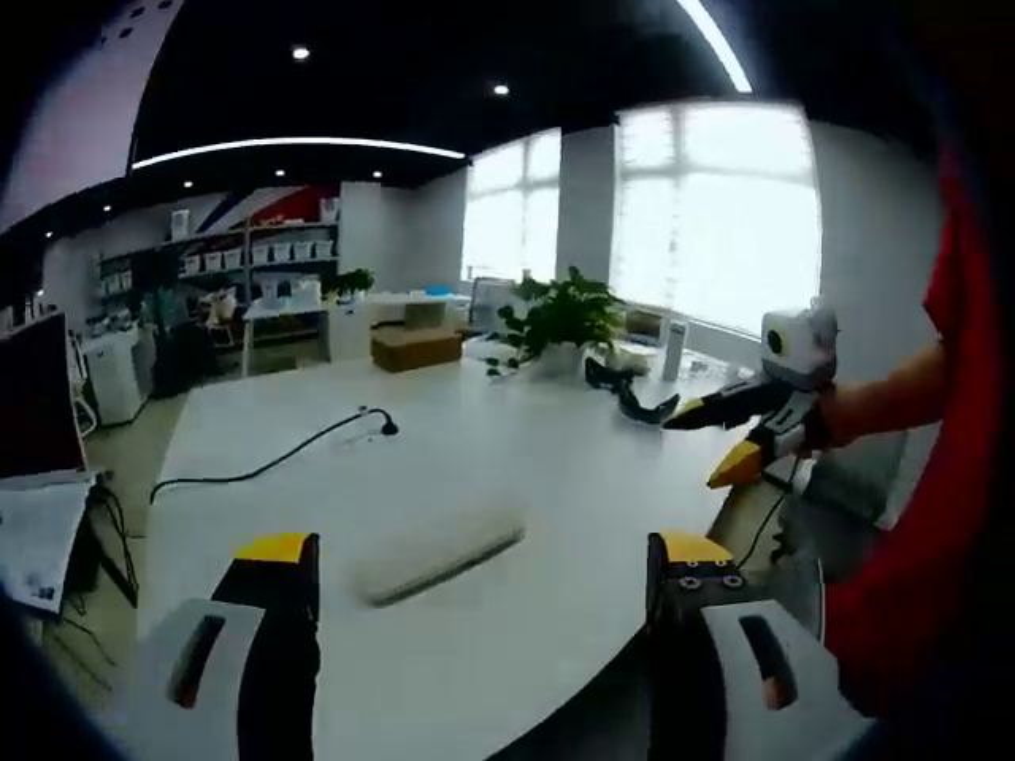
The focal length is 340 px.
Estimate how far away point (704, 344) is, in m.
2.178
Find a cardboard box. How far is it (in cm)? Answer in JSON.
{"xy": [400, 349], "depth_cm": 107.6}
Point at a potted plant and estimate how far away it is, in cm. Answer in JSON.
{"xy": [573, 316], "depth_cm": 106.0}
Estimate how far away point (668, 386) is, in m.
1.128
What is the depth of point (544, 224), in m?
3.412
